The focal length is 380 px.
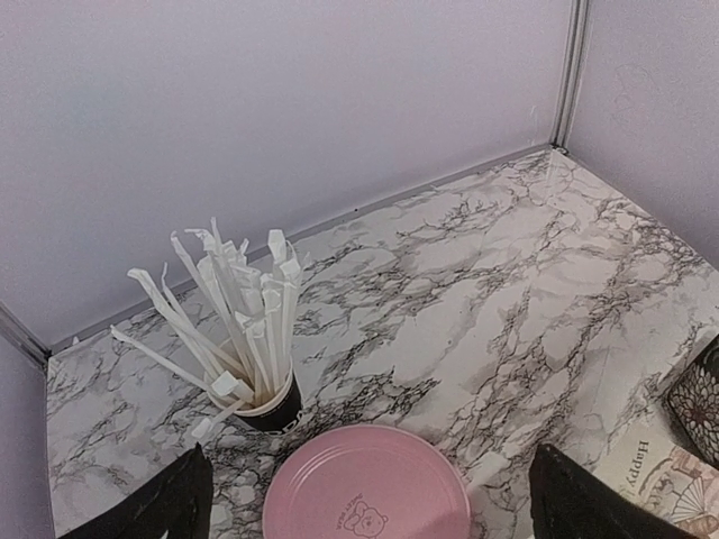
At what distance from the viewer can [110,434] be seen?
39.9 centimetres

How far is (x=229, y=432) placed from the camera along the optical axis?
40.1cm

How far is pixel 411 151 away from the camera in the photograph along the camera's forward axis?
65.0 cm

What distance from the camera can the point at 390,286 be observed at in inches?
20.89

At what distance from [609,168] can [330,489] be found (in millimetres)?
844

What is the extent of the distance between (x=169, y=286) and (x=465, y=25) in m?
0.661

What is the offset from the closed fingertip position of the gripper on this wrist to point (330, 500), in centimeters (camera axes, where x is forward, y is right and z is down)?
(24.6, -3.7, 17.4)

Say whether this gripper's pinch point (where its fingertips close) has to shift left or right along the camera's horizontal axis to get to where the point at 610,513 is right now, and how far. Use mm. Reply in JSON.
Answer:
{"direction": "right", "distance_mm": 48}

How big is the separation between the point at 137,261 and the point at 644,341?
76.0 cm

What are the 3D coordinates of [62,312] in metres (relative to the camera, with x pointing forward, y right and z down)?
(0.498, -0.515, 0.060)

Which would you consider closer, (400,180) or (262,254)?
(262,254)

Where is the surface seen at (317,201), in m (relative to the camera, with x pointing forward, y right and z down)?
(0.628, -0.083, -0.127)

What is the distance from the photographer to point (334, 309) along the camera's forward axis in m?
0.514

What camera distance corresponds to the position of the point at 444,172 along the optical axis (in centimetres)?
71.7

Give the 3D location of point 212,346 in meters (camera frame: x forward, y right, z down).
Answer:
(0.328, -0.142, 0.064)

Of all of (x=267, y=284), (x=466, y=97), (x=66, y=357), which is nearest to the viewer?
(x=267, y=284)

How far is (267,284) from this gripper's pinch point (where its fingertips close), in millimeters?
168

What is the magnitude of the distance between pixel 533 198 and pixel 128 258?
0.701m

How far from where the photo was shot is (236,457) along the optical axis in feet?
1.249

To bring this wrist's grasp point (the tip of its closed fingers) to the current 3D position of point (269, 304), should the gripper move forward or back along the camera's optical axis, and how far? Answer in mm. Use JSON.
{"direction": "forward", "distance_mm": 156}

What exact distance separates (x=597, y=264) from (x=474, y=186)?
26.7cm

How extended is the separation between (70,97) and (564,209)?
0.783 metres

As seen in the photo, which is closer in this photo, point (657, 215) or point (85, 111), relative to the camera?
point (85, 111)

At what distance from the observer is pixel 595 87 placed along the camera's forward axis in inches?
25.83

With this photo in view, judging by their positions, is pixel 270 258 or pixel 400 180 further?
pixel 400 180

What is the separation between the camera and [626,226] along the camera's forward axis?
1.890 feet

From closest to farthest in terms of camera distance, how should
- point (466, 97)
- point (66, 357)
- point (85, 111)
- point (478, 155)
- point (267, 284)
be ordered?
point (267, 284)
point (85, 111)
point (66, 357)
point (466, 97)
point (478, 155)
